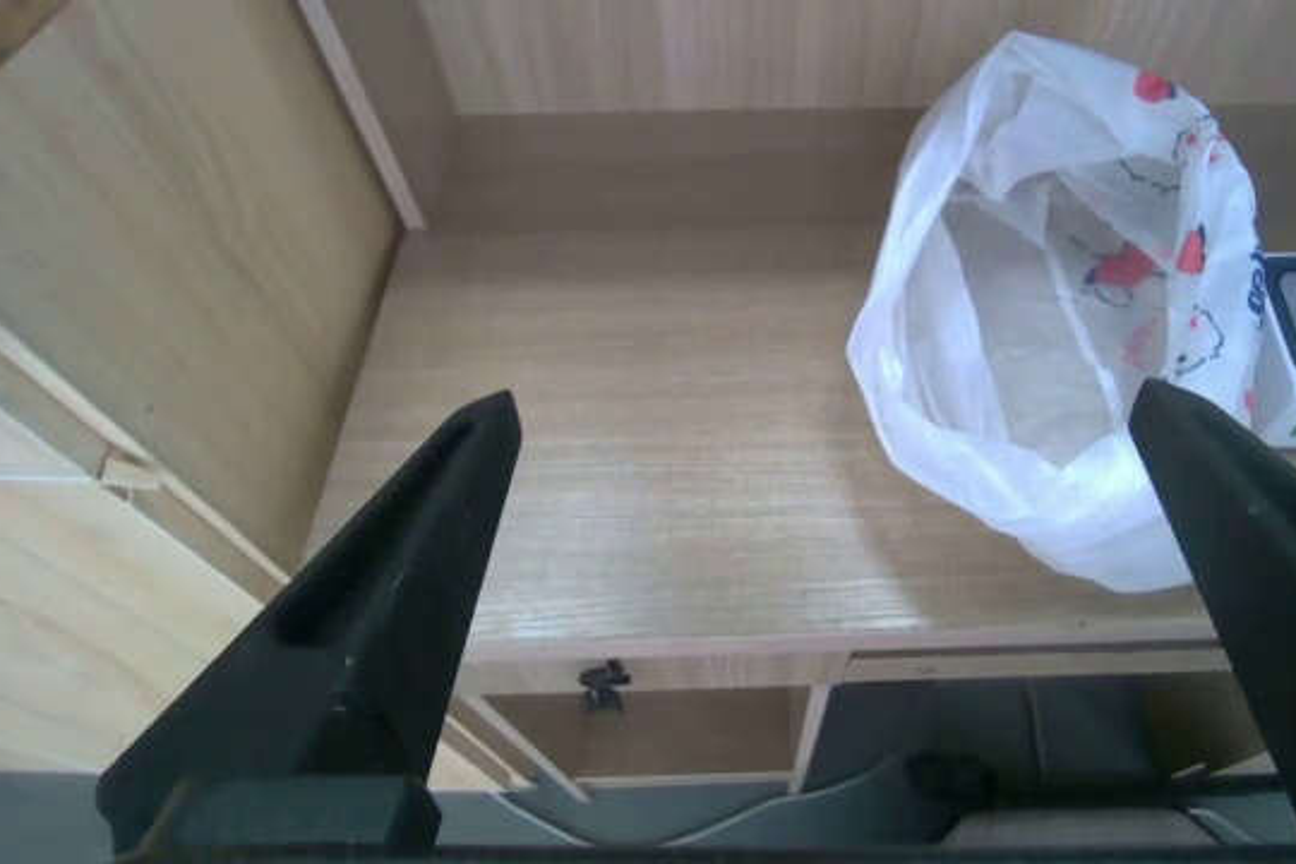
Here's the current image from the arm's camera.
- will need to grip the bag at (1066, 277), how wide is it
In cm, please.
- I'd say 21.5 centimetres.
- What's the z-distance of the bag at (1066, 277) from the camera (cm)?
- That's 57.2 centimetres.
